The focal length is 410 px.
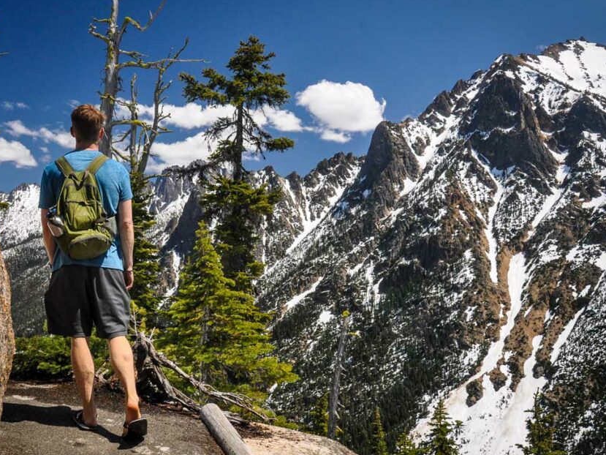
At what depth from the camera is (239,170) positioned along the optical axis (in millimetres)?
14782

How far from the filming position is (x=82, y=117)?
12.0 ft

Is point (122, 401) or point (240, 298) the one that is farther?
point (240, 298)

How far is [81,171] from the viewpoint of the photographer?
349 centimetres

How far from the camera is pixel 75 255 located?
3.31m

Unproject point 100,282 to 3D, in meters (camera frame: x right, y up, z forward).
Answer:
(-1.72, -0.47, 3.45)

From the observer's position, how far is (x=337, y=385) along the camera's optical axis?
21179mm

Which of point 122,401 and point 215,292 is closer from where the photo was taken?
point 122,401

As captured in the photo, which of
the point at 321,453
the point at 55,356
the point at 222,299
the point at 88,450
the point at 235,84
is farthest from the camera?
the point at 235,84

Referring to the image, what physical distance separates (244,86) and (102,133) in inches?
434

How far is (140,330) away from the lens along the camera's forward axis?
7919mm

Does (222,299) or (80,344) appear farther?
(222,299)

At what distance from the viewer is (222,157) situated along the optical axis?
48.8 ft

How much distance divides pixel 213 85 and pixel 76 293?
1244 centimetres

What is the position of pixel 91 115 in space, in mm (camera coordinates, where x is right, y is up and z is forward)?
(-1909, 1006, 3690)

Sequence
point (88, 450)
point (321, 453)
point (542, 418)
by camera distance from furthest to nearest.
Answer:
point (542, 418) → point (321, 453) → point (88, 450)

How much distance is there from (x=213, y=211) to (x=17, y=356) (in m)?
8.83

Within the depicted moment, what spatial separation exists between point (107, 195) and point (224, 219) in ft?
35.5

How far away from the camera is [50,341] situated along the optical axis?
6354 mm

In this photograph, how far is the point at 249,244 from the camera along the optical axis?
14.4m

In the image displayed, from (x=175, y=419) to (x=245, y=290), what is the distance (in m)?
9.40

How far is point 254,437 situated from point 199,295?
6892 millimetres

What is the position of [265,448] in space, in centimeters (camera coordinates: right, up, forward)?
(-42, -248, 454)
